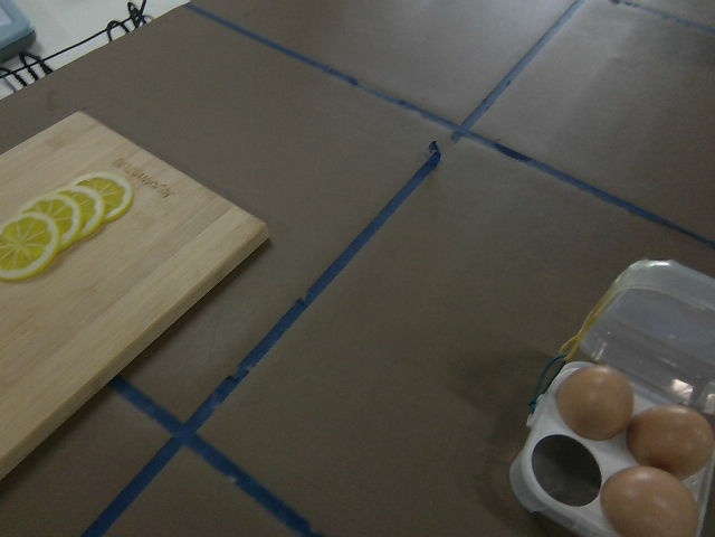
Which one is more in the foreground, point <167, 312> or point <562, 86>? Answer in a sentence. Point <167, 312> is in front.
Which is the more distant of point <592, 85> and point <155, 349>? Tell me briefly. Point <592, 85>, by depth.
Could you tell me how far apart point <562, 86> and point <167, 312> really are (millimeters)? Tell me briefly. About 494 mm apart.
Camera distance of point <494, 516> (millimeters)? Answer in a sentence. The depth is 320 mm.
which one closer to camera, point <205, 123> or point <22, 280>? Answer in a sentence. That's point <22, 280>.
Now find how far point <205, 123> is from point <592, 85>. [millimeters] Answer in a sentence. I'd say 436 mm.
